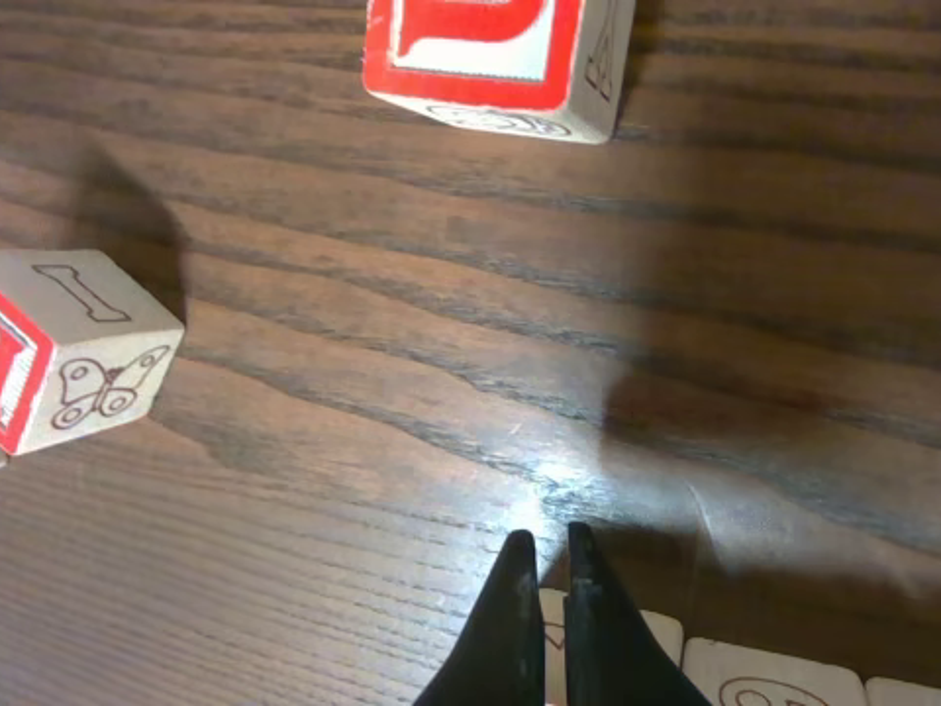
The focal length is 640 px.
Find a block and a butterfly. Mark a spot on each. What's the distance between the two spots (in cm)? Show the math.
Block: at (53, 340), depth ~ 11.4 cm
Butterfly: at (100, 389), depth ~ 13.1 cm
Offset across the image ~ 1.0 cm
Depth offset = 13.1 - 11.4 = 1.7 cm
Straight-line distance = sqrt(offset across the image**2 + depth offset**2) = sqrt(1.0**2 + 1.7**2) = 2.0 cm
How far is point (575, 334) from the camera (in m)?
0.12
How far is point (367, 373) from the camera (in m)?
0.13
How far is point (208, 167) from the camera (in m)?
0.13
